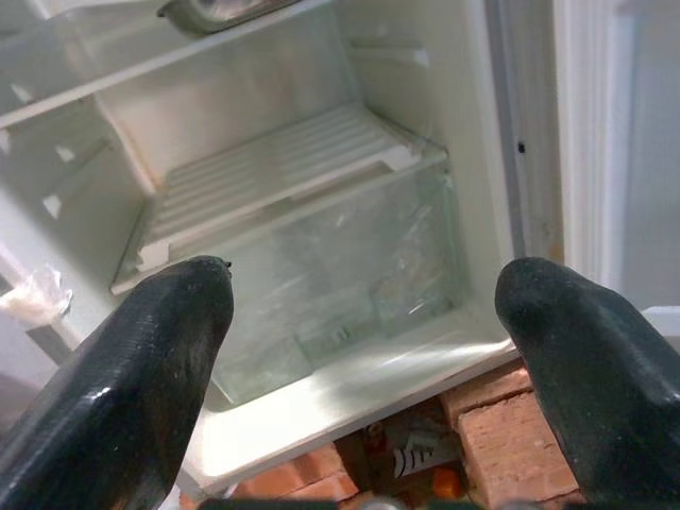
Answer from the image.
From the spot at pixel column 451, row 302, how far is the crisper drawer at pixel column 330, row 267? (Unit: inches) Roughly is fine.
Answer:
Best guess: 7 in.
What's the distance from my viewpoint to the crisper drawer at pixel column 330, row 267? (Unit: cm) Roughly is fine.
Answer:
The camera is 51 cm from the crisper drawer at pixel column 330, row 267.
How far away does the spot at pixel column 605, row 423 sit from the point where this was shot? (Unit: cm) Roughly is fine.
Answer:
Approximately 7 cm.
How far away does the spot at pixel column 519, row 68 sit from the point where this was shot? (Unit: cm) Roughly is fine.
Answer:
Maybe 31 cm.
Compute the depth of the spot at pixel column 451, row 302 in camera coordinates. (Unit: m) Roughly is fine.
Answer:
Depth: 0.58 m.
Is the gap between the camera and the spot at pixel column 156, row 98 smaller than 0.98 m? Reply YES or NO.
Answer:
YES
